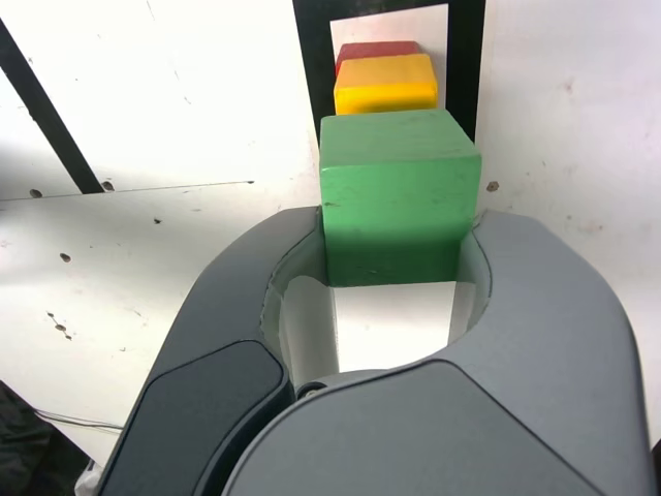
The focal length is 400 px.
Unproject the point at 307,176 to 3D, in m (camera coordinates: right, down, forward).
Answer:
(-0.014, -0.050, 0.277)

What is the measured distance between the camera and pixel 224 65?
235 mm

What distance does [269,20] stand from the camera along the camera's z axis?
21.7 centimetres

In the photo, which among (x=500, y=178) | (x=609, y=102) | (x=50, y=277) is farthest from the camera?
(x=50, y=277)

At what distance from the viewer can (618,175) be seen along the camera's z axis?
252 mm

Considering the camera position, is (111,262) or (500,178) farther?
(111,262)

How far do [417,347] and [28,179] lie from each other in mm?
357

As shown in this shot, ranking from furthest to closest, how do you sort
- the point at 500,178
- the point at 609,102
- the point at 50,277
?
1. the point at 50,277
2. the point at 500,178
3. the point at 609,102

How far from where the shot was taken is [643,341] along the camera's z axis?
34.6 centimetres

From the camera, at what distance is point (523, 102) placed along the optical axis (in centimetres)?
23.1

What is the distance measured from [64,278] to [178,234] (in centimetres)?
14.3

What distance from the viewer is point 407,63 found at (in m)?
0.172

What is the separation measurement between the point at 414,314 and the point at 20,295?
1.274 feet

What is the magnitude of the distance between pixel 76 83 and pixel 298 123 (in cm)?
14.2

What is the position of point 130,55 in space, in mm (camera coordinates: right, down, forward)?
(-117, -115, 237)

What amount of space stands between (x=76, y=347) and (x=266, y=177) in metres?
0.338

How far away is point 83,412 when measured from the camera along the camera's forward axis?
0.560m

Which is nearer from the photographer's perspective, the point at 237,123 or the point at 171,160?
the point at 237,123

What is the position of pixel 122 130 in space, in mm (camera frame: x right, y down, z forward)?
(-138, -79, 270)

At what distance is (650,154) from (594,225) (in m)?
0.055

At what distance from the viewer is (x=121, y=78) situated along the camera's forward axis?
24.6 centimetres

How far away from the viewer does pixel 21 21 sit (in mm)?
231

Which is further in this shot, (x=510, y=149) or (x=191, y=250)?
(x=191, y=250)
